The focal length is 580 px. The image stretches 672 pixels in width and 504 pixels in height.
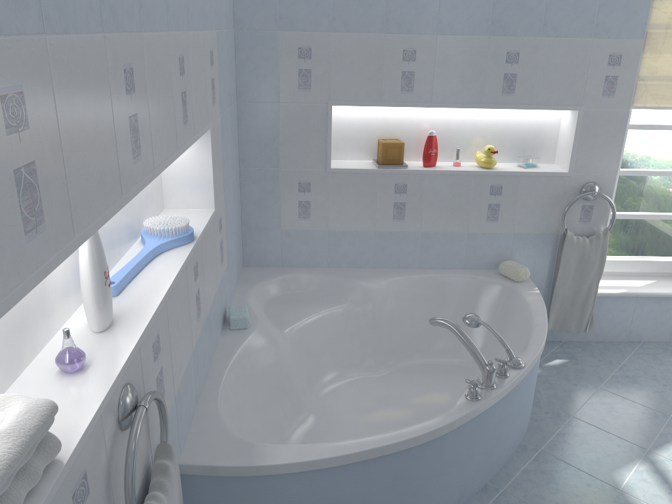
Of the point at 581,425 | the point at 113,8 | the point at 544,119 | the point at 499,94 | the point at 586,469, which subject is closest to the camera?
the point at 113,8

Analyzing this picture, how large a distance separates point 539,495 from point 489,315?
1043 mm

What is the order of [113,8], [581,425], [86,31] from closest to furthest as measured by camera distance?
1. [86,31]
2. [113,8]
3. [581,425]

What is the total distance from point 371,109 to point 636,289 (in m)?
1.82

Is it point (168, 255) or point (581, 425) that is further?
point (581, 425)

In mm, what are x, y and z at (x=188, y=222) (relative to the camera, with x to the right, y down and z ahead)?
(-496, -100, 1949)

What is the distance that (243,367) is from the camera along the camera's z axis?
7.72 ft

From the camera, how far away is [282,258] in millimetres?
3189

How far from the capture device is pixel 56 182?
36.3 inches

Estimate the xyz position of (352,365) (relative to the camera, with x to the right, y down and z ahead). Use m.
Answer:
(0.08, 0.58, 2.99)

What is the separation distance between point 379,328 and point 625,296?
4.71ft

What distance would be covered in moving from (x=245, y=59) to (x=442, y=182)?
3.85 ft

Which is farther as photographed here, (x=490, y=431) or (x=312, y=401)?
(x=312, y=401)

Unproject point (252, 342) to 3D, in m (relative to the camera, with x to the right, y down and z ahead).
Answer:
(-0.35, 0.39, 2.48)

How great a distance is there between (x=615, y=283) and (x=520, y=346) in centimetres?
105

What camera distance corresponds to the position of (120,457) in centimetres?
124

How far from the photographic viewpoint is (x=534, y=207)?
10.2ft

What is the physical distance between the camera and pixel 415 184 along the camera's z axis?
3.06 m

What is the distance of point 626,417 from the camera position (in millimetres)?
2751

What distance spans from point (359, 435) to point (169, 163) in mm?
1526

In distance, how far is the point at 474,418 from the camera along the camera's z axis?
2.09 meters

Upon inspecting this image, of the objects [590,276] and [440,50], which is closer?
[440,50]

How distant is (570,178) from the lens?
3.06 metres
